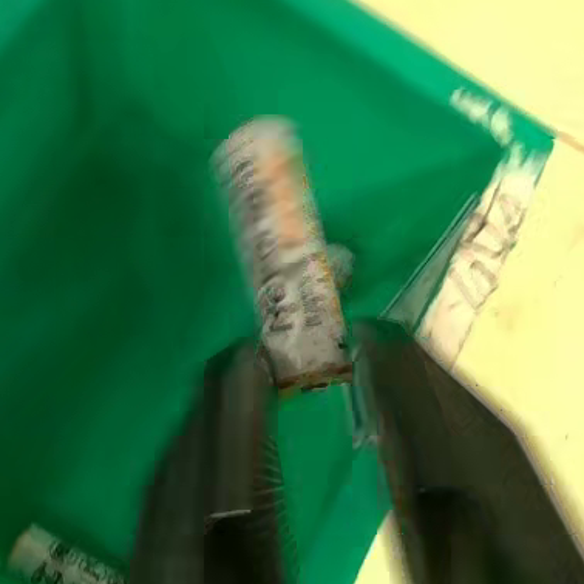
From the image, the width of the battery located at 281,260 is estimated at 1.5 centimetres.
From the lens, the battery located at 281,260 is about 10.4 centimetres away.
